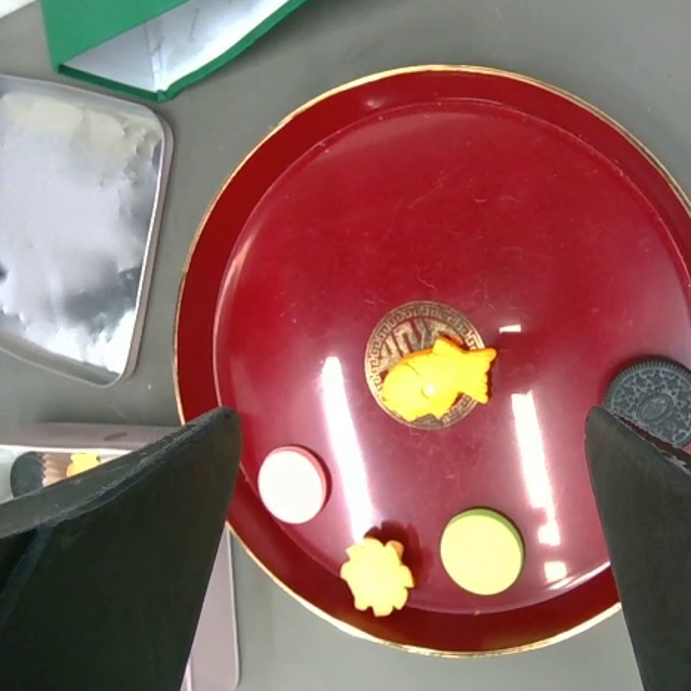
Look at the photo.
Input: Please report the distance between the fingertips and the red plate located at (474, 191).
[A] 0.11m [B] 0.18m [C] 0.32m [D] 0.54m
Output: B
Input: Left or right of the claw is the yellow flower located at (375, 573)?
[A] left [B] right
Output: A
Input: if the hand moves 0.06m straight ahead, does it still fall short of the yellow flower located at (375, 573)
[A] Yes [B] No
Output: B
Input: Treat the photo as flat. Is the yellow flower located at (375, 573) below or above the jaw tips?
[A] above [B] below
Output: B
